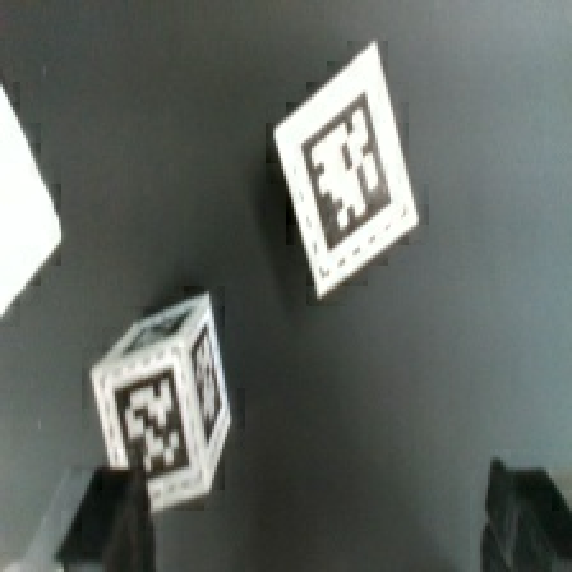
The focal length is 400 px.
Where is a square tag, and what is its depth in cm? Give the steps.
Position in the image: (340, 149)
Opposite edges: (289, 184), (401, 157)
Apparent size = sqrt((401 - 289)^2 + (184 - 157)^2) = 115 px
Actual size: about 3.1 cm
Distance from the camera = focal length * actual size / apparent size = 400 * 3.1 / 115 = 10.8 cm
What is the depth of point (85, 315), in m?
0.157
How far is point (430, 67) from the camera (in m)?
0.137
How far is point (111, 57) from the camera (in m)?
0.144
